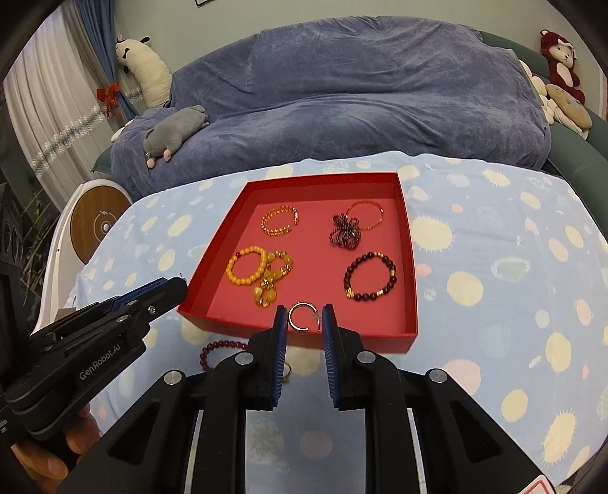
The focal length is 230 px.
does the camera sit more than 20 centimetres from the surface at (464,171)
Yes.

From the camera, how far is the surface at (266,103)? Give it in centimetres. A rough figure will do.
Approximately 108 centimetres.

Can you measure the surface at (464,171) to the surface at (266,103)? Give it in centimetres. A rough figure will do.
Approximately 111 centimetres.

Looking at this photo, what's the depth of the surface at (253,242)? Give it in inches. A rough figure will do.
Approximately 13 inches.

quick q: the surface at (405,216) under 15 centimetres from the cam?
No.

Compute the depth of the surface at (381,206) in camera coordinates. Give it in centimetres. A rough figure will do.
Approximately 33 centimetres.

